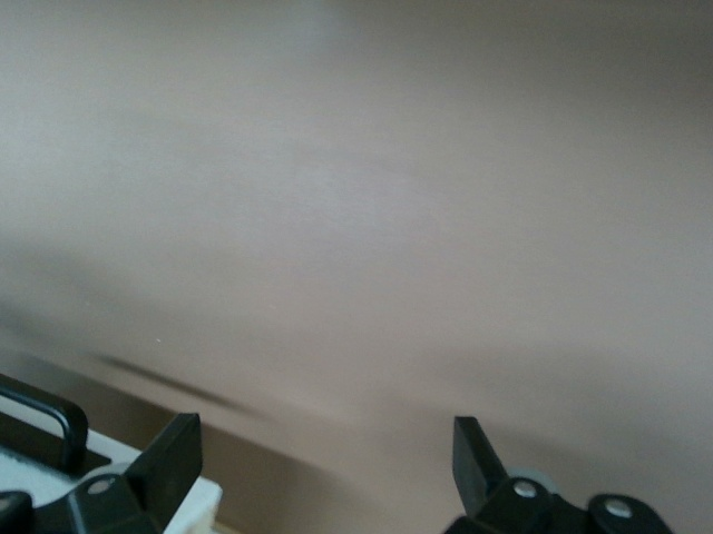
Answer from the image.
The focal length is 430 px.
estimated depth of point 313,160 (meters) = 0.38
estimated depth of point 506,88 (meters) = 0.34
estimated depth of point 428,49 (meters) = 0.35
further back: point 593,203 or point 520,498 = point 593,203
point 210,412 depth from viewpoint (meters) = 0.41
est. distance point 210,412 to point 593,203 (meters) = 0.38
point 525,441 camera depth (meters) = 0.34
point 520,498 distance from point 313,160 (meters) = 0.33
